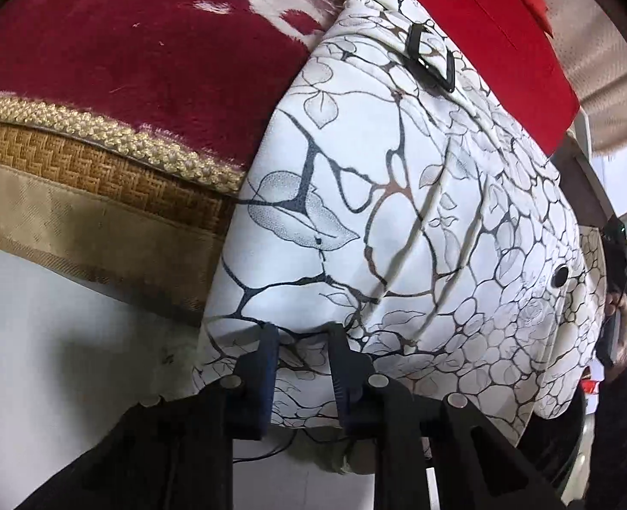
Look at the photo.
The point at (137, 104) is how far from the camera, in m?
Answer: Roughly 0.091 m.
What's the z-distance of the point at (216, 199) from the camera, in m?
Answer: The depth is 0.128 m.
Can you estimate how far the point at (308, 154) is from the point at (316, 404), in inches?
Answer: approx 5.1 in
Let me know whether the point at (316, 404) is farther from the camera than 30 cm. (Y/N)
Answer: N
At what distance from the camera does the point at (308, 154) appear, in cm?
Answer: Somewhere near 9.0 cm.
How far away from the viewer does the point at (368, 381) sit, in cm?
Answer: It's roughly 7.3 cm from the lens.
